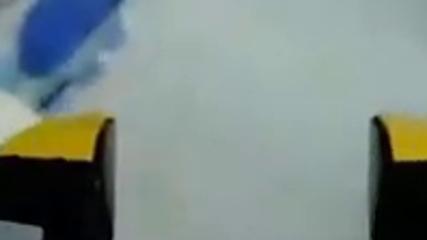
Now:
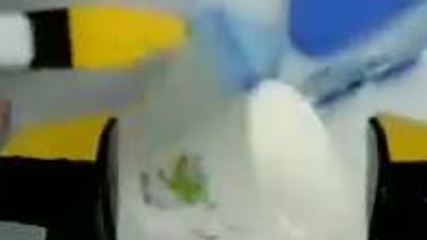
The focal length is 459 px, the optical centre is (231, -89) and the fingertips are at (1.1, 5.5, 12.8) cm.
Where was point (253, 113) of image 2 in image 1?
out of view
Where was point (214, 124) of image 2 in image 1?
out of view
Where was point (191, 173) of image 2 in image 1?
out of view
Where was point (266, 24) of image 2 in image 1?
[6, 60]
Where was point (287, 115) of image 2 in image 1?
[6, 114]
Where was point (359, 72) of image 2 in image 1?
[63, 79]
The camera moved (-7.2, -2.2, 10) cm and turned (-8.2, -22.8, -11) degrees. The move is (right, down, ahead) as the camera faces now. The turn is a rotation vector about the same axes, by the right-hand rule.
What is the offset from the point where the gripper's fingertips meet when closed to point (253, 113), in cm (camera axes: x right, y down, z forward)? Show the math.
Same point in image 1: out of view, so can't triangulate
Depth ≈ 16.3 cm
Right of the camera ≈ 0.8 cm
Down from the camera ≈ 7.7 cm
From the fingertips = (right, down, depth) - fingertips = (0.8, 7.7, 16.3) - (1.1, 5.5, 12.8) = (-0.3, 2.2, 3.5) cm
Between the fingers? no
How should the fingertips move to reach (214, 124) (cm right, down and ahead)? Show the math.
Same point in image 1: out of view, so can't triangulate
Depth ≈ 17.3 cm
Right of the camera ≈ -0.7 cm
Down from the camera ≈ 8.7 cm
From the fingertips = (right, down, depth) - fingertips = (-0.7, 8.7, 17.3) - (1.1, 5.5, 12.8) = (-1.8, 3.2, 4.5) cm
Between the fingers? no
